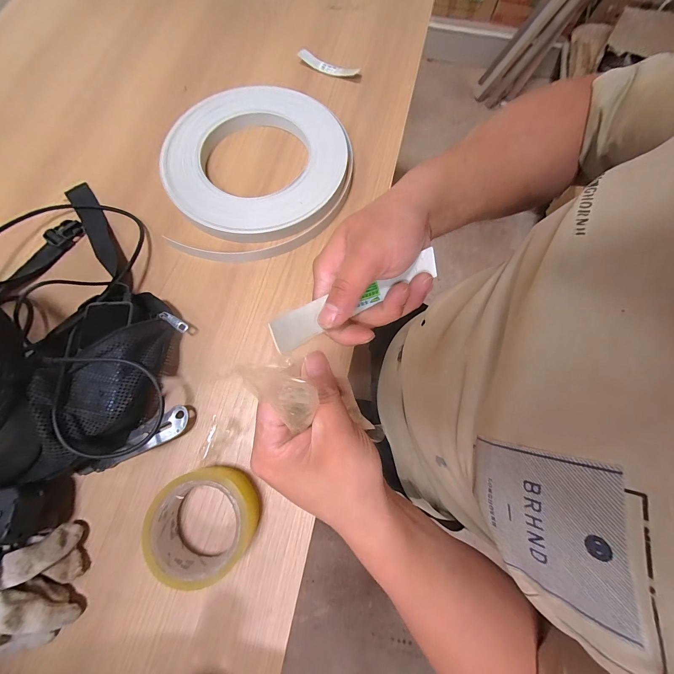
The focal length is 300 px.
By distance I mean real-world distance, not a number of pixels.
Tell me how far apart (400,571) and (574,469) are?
0.12 m

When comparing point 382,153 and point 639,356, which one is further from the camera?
point 382,153

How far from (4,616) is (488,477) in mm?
439

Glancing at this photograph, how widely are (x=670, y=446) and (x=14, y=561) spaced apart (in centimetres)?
49.2

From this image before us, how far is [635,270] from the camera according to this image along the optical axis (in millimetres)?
153

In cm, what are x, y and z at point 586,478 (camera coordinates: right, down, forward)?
(11.7, 6.6, 14.1)

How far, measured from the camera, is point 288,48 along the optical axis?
575mm

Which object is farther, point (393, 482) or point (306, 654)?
point (306, 654)

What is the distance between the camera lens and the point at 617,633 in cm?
13.0

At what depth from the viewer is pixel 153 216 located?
1.437 feet

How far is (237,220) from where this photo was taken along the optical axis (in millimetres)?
408

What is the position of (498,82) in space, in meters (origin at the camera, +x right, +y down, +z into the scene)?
(0.856, -1.343, 1.595)

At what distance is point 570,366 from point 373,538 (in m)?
0.15

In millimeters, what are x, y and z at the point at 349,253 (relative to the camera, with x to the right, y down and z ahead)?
(8, -54, 194)

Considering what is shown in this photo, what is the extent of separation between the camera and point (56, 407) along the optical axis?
0.976 feet

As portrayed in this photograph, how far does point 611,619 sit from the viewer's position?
0.13 meters

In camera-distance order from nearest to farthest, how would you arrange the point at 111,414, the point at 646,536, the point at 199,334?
1. the point at 646,536
2. the point at 111,414
3. the point at 199,334

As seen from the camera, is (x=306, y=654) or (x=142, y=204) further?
(x=306, y=654)

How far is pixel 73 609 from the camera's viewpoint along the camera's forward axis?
299mm

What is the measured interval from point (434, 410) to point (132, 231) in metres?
0.46

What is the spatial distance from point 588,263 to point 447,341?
0.12 m

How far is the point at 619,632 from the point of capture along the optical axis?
0.424 feet

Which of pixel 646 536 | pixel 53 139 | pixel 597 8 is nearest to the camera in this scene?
pixel 646 536
